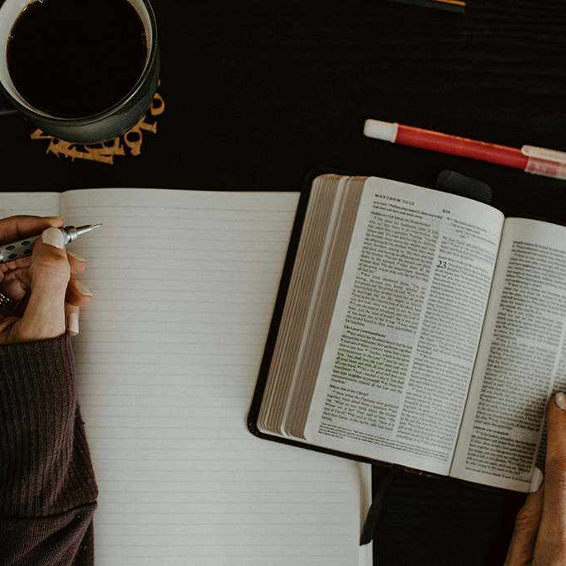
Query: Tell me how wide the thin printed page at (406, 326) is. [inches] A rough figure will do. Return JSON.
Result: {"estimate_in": 3}
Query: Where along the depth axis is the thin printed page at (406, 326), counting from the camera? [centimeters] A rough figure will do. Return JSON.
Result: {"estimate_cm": 33}
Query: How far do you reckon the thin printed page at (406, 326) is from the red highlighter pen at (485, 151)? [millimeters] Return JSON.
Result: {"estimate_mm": 118}
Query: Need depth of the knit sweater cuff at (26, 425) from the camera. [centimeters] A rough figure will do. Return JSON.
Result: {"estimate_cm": 31}
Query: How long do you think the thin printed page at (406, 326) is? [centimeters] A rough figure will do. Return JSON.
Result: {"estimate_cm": 16}
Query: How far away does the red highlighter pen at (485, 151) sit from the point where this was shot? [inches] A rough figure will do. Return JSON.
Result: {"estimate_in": 14}
